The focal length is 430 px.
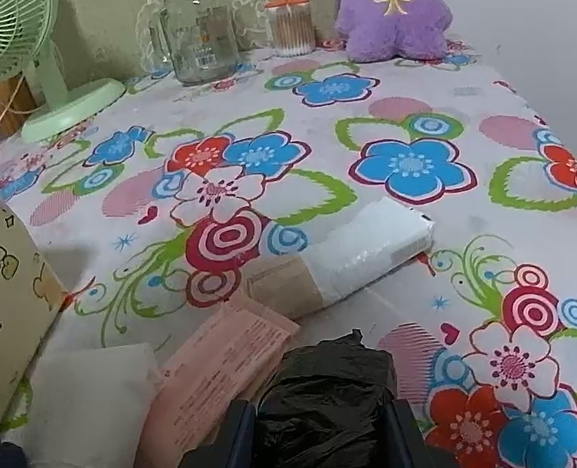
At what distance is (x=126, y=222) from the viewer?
288 millimetres

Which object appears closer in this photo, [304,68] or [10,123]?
[304,68]

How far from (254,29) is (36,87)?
41.8 centimetres

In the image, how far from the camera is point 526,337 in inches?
6.22

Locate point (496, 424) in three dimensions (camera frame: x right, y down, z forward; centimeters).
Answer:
(7.5, 6.7, 13.2)

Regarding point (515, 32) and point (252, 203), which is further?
point (515, 32)

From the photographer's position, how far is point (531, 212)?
8.68 inches

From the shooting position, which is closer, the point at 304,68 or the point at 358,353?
the point at 358,353

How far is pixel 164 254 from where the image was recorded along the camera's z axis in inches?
9.75

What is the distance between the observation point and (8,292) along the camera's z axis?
18.5 centimetres

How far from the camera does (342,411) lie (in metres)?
0.109

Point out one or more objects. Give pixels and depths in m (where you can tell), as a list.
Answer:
- pink flat packet (223,371): 0.163 m
- white-and-beige wrapped pack (364,252): 0.194 m
- glass jar (199,34)
- cotton swab tub (290,27): 0.525 m

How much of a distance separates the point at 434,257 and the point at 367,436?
12.3 centimetres

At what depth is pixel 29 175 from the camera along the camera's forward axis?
1.406 feet

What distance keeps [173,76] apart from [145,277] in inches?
17.80

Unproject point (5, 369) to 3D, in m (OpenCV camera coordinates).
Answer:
(-0.144, 0.061, 0.175)

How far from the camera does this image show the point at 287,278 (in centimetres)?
19.4

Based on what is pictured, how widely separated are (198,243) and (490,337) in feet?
0.544
